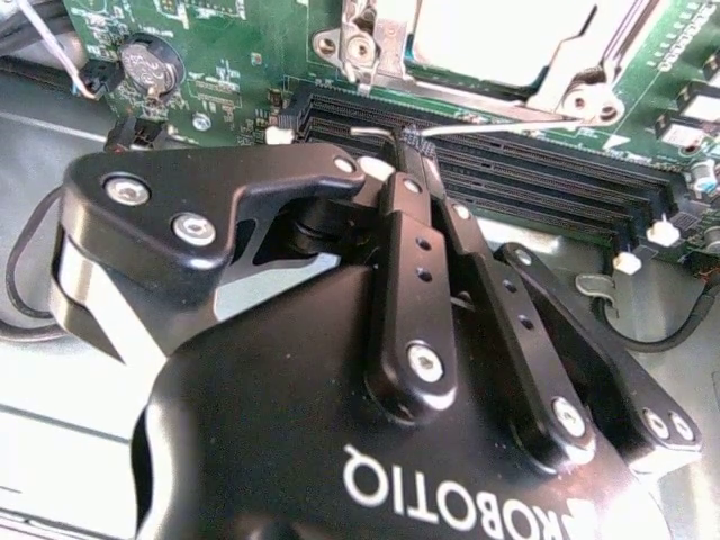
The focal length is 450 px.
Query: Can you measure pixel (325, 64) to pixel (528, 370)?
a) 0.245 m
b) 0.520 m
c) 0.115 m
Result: c
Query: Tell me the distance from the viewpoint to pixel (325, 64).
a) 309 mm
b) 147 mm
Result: b
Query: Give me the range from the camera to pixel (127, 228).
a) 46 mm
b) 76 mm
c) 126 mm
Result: b
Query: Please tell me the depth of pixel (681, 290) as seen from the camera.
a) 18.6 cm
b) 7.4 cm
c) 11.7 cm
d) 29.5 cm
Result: a
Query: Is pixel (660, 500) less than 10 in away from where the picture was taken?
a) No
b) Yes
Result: b
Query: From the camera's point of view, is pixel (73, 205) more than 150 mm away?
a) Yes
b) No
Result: b
